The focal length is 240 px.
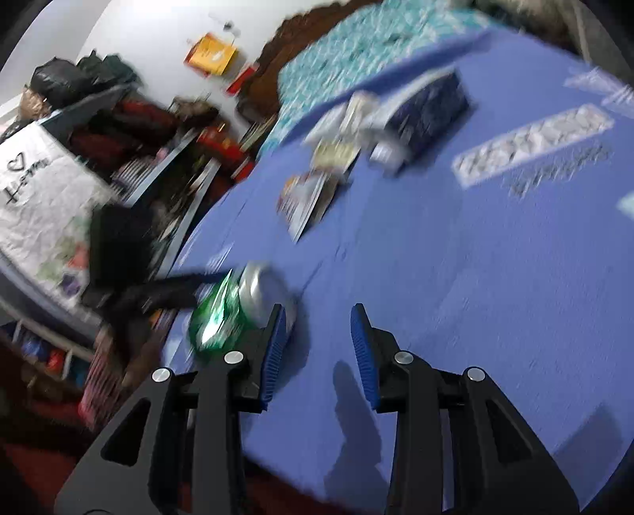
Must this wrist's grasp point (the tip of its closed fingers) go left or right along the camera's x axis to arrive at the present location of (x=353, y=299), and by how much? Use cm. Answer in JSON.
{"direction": "right", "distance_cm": 2.4}

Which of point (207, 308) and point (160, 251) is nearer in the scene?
point (207, 308)

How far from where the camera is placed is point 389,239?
177 mm

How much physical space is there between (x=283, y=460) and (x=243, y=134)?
2.51m

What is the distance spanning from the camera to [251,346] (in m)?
0.09

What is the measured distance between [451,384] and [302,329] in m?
0.14

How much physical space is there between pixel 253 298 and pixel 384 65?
62.8 centimetres

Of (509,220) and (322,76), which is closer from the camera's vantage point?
(509,220)

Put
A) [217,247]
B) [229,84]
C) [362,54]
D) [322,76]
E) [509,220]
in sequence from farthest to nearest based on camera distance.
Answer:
[229,84] > [322,76] > [362,54] > [217,247] > [509,220]

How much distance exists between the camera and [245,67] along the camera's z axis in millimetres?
1664

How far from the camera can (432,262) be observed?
14.1cm

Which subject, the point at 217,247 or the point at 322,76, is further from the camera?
the point at 322,76

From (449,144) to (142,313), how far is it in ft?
0.95

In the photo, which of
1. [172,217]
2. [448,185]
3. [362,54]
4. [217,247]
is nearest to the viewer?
[448,185]

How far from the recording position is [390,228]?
0.18 metres

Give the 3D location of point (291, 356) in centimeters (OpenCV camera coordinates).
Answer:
(-2.0, 8.0, 17.9)

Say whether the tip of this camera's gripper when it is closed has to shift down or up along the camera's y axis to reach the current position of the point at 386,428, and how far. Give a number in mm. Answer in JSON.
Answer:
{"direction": "down", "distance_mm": 57}

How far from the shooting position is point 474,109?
186mm

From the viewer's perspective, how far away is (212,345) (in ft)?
0.56

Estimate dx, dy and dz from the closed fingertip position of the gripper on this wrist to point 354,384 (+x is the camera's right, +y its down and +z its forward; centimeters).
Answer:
(2.1, 4.2, 0.3)

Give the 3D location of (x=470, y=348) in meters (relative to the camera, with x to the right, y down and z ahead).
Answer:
(0.077, 0.047, 0.098)

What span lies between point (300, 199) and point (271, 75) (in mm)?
2143

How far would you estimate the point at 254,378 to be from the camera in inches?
2.80

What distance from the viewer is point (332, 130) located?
1.153 feet

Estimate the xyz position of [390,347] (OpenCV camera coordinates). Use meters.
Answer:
(0.027, 0.034, 0.082)

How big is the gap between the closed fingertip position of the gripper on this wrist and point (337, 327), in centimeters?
4.0

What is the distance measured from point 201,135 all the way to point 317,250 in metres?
2.05
